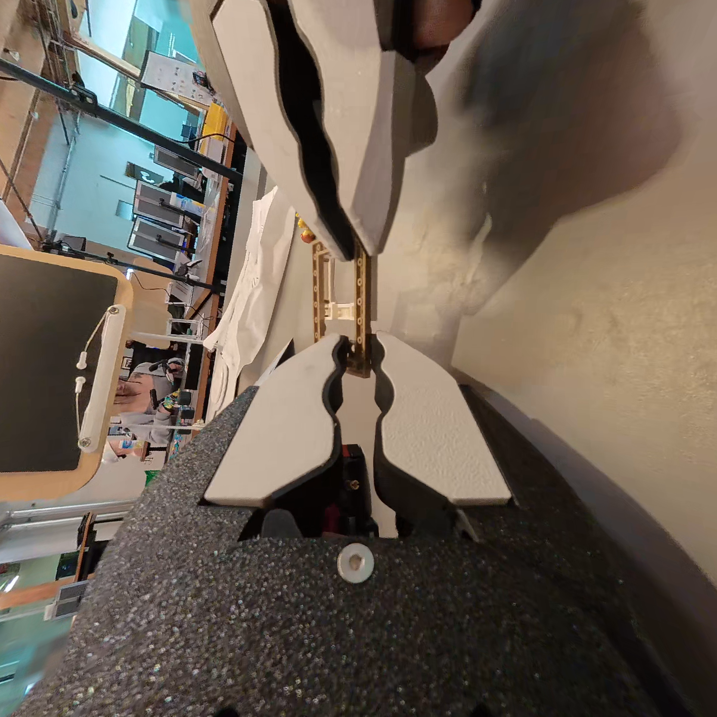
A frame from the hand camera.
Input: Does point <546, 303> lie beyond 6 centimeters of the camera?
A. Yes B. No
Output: A
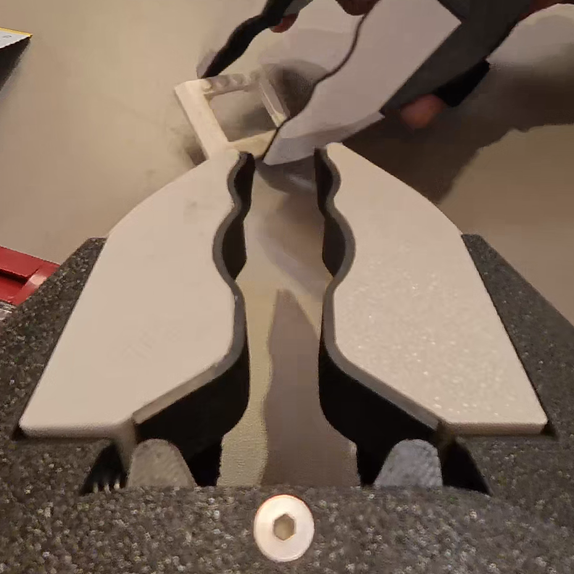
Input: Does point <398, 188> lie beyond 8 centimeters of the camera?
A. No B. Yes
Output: B
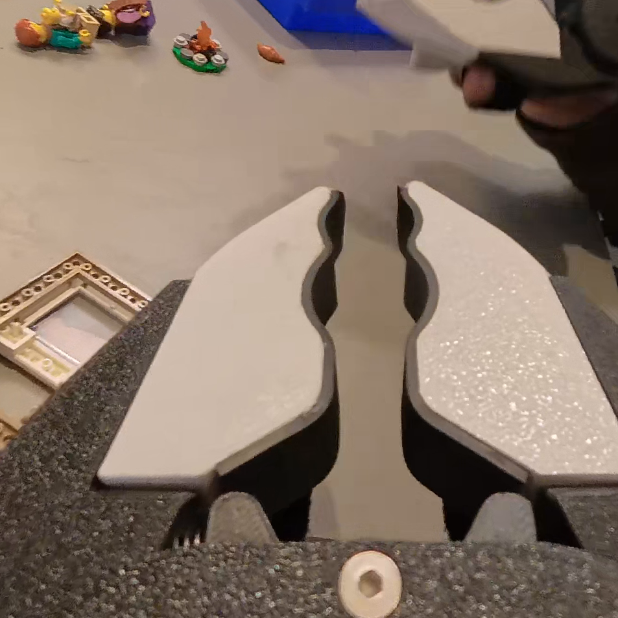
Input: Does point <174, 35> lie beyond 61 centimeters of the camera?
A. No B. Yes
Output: A
